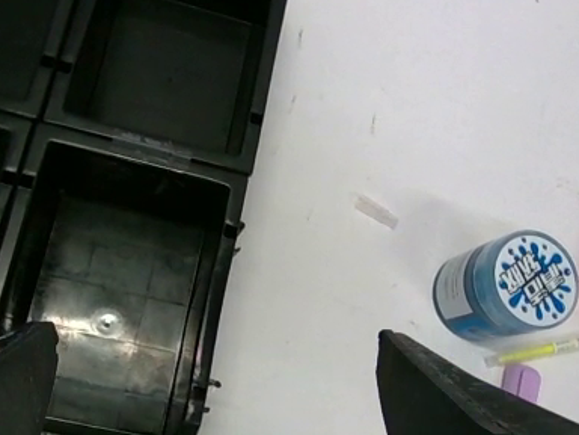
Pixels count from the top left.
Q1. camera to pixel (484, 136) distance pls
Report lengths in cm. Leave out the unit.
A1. 49.1

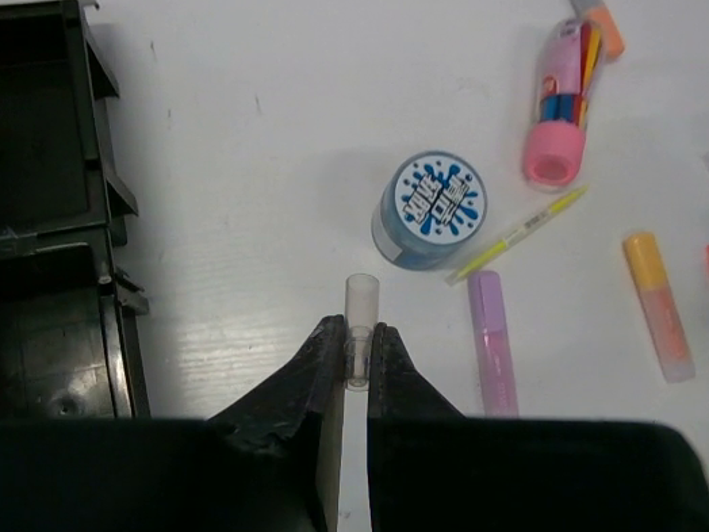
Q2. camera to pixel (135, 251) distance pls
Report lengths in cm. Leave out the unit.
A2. 36.8

